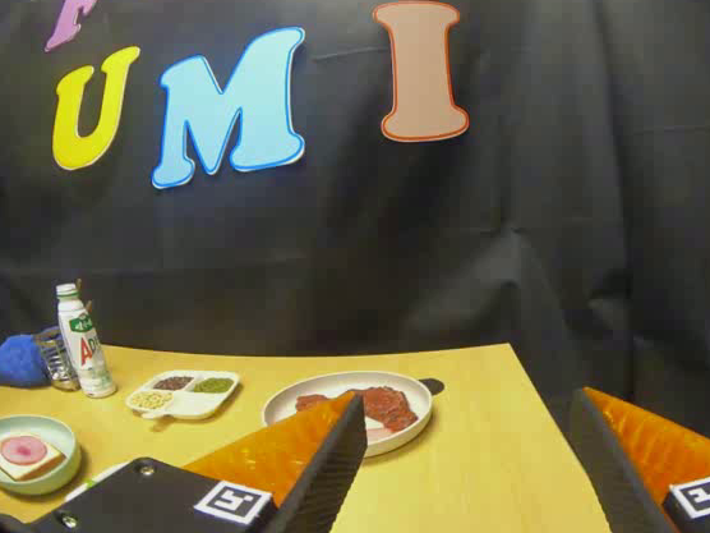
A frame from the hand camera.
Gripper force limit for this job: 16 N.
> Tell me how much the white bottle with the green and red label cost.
I can't tell from the photo what the bottle cost.
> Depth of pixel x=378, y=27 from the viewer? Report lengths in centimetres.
Roughly 65.7cm
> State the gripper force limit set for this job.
16 N
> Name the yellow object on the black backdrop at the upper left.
A letter U
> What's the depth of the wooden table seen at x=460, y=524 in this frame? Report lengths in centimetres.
Roughly 27.7cm
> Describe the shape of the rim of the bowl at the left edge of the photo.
The bowl's rim is round.
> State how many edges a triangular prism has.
A triangular prism has nine edges.
